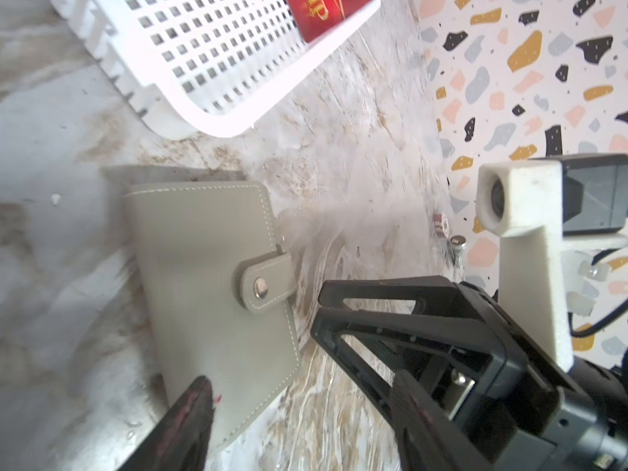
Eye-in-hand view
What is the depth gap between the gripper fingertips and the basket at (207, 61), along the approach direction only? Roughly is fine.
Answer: 0.11 m
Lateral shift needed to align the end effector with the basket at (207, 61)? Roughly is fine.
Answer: 0.05 m to the left
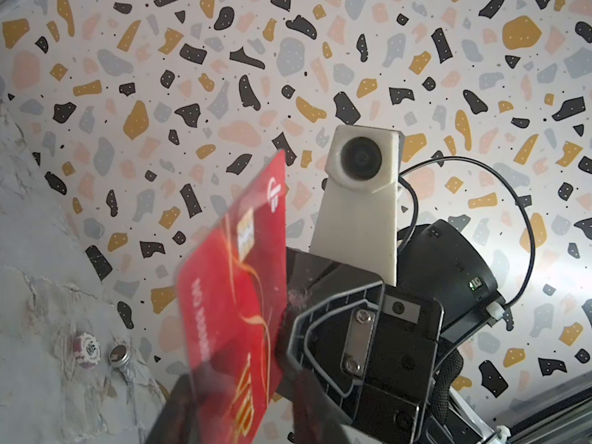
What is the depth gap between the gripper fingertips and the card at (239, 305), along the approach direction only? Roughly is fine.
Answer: 0.01 m
